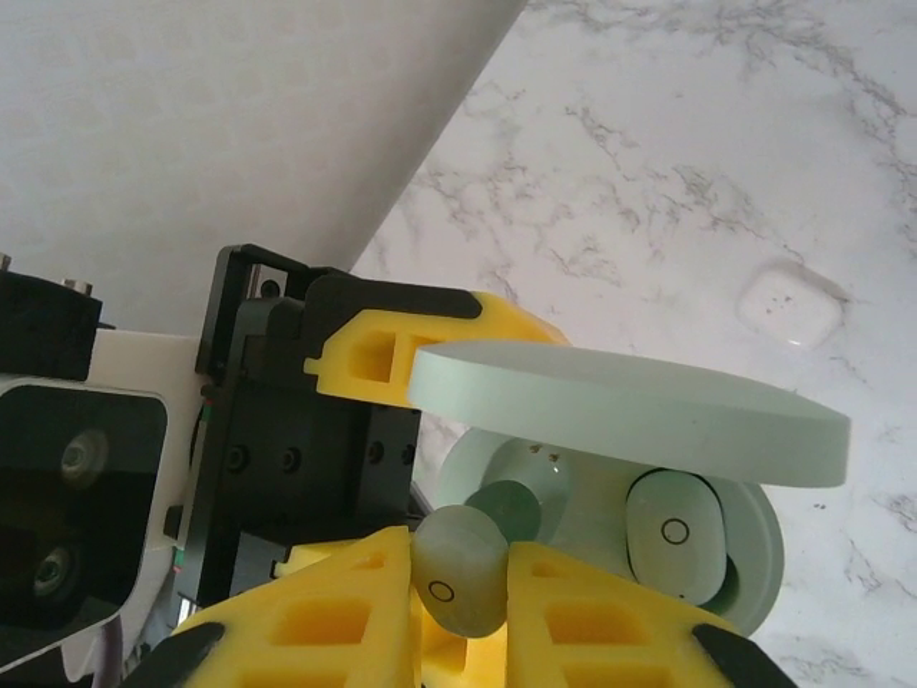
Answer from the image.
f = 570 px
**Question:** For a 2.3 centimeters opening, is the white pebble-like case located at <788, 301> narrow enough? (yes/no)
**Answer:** No.

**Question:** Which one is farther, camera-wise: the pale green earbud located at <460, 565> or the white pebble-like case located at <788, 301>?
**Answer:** white pebble-like case

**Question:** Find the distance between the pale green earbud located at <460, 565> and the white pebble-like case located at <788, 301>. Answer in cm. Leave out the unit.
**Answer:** 36.0

